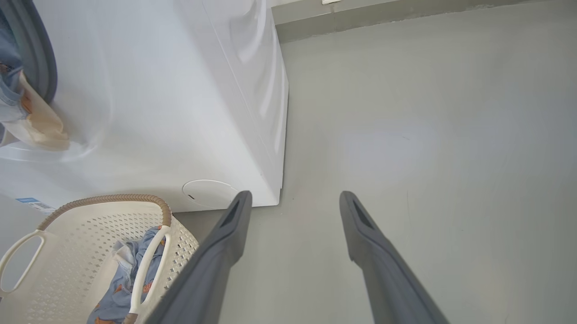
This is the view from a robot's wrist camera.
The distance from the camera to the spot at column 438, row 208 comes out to 36.9 centimetres.
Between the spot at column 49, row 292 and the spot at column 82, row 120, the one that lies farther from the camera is the spot at column 49, row 292.
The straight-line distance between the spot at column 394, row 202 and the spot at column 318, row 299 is 20.6 centimetres.
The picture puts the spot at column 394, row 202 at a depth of 39.3 centimetres.
